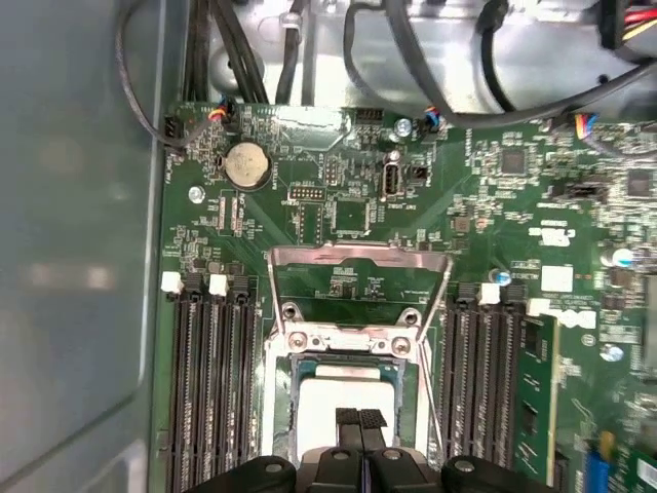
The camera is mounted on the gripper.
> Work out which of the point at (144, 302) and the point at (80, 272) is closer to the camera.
the point at (80, 272)
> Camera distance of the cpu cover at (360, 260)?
around 0.188 m
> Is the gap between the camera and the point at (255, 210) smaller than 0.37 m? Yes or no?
yes
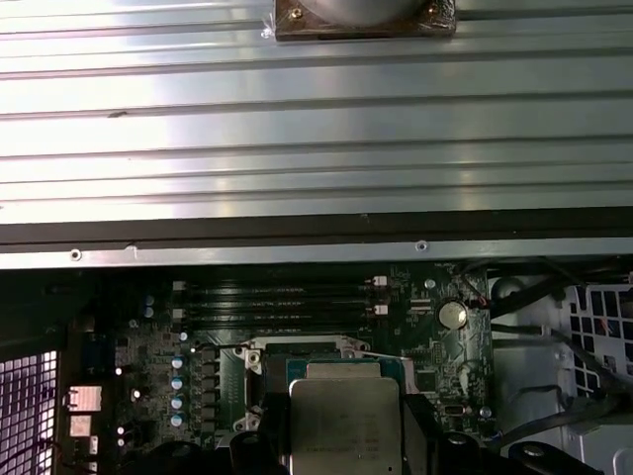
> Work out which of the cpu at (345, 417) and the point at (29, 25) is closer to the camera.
the cpu at (345, 417)
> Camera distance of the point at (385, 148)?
around 0.333 m
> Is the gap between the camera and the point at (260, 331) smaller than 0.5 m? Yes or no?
yes
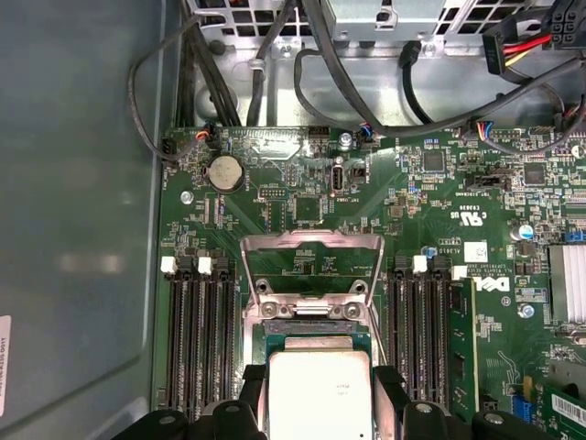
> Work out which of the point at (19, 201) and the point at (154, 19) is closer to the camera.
the point at (19, 201)
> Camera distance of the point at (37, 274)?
around 0.122 m
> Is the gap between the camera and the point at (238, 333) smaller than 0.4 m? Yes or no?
yes
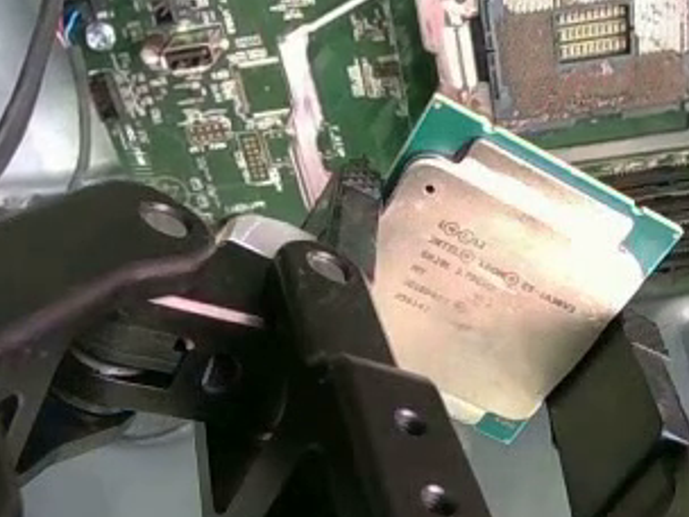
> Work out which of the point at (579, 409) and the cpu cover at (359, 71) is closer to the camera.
the point at (579, 409)
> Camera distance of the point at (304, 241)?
around 0.121 m
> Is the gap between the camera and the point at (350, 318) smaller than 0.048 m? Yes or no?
no
